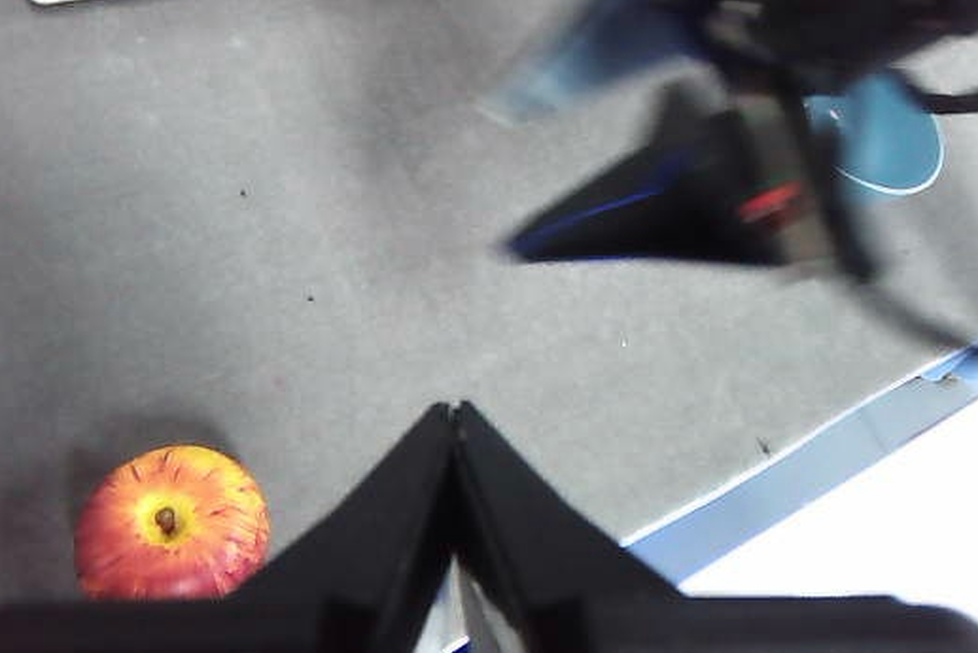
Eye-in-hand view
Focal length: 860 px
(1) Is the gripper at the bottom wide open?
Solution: No, its tips are closed together.
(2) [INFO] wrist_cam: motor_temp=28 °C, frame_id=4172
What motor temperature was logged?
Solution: The logged motor temperature was 28 °C.
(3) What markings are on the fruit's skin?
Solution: It has darker streaks spreading out from around the stem.
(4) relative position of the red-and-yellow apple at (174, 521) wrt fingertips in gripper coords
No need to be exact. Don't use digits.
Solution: Left eleven centimetres, then down fifteen centimetres, then forward eighteen centimetres.
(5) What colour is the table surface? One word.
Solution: Grey
